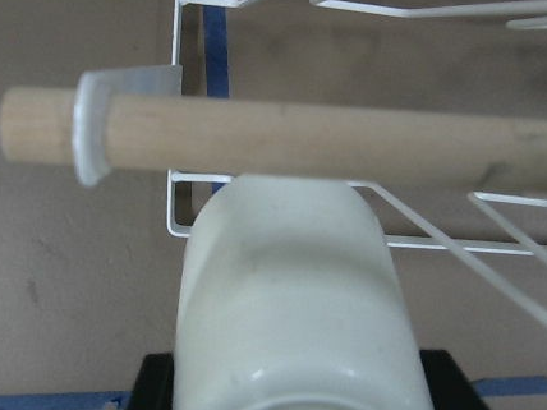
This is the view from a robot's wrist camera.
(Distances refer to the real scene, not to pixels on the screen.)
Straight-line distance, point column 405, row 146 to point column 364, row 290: 5.6 centimeters.
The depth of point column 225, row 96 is 26.9 centimeters.
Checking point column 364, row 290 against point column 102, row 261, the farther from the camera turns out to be point column 102, row 261.
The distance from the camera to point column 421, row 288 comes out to 29.6 centimeters.
